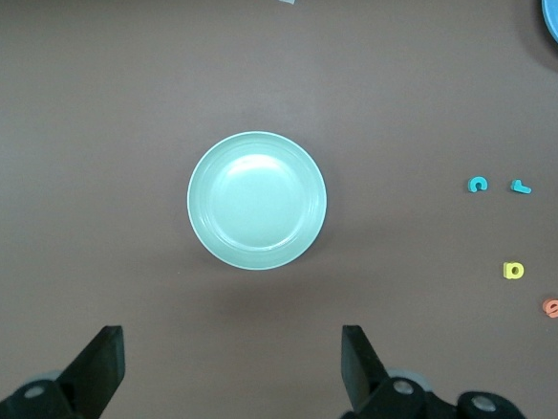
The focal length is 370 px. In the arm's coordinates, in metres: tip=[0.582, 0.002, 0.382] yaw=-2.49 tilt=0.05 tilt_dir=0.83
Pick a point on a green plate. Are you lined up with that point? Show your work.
Green plate: at (257, 191)
Going straight down, the gripper lands at: (262, 210)
Offset right in the picture ≈ -0.007 m
Offset up in the picture ≈ 0.028 m
Picture right, in the arm's axes = (cos(yaw), sin(yaw)) = (cos(-2.49), sin(-2.49)) = (-0.795, -0.606)
Picture up, in the arm's axes = (-sin(yaw), cos(yaw)) = (0.606, -0.795)
Move = offset right × picture right + offset up × picture up = -0.007 × (-0.795, -0.606) + 0.028 × (0.606, -0.795) = (0.023, -0.018) m
Goal = tip + move = (0.582, 0.002) + (0.023, -0.018) = (0.605, -0.016) m
Distance to move = √(0.023² + (-0.018)²) = 0.029 m
Lined up (within 0.02 m)? 0.029 ≥ 0.02, so no
